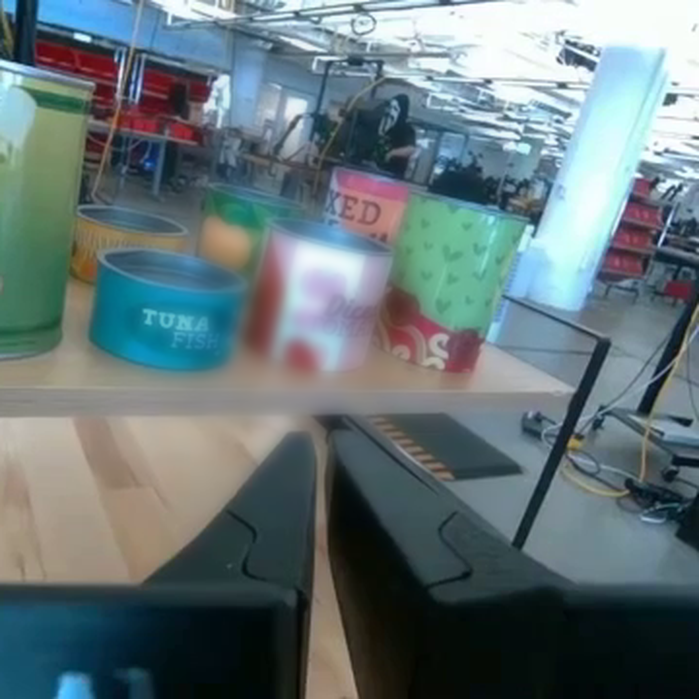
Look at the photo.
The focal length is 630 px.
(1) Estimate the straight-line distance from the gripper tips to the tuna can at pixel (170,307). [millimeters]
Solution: It measures 165 mm.
